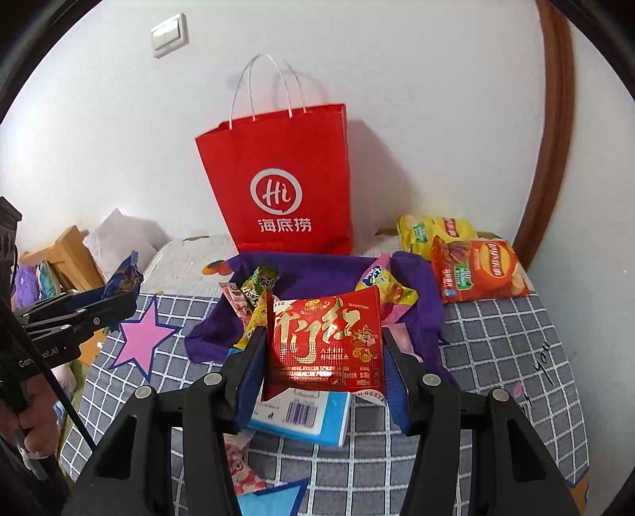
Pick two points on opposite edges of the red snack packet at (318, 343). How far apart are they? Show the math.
Physical size ≈ 4.7 cm
Endpoints: (271, 342), (382, 345)
Apparent size = sqrt((382 - 271)^2 + (345 - 342)^2) = 111 px
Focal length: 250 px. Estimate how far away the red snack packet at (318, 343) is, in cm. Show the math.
Distance = focal length * physical size / apparent size = 250 * 4.7 / 111 = 10.6 cm
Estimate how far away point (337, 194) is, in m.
0.362
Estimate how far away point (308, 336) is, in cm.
10.1
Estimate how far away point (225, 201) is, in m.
0.388
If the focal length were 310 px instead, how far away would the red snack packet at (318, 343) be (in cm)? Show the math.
Distance = focal length * physical size / apparent size = 310 * 4.7 / 111 = 13.1 cm
